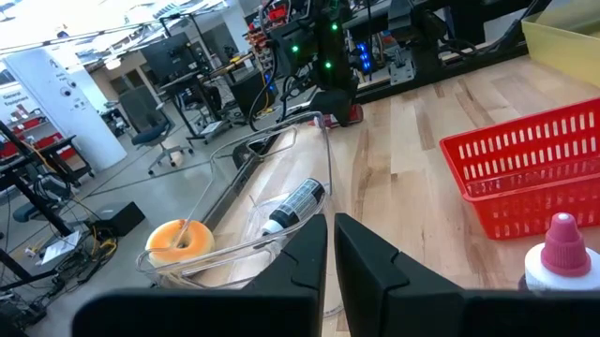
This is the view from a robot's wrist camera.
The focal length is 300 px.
Question: If the gripper were directly over the bottle located at (x=296, y=209) but should be over the pink cap located at (x=565, y=257), which way should it shift to correct the error, right or left?
Answer: Right.

Question: If this photo were mirrored horizontally, which would appear on the right, the bottle located at (x=296, y=209) or the pink cap located at (x=565, y=257)?
Answer: The bottle.

Question: Assuming they are the same real size, which would fill more of this camera's frame, the bottle located at (x=296, y=209) or the pink cap located at (x=565, y=257)?
Answer: The pink cap.

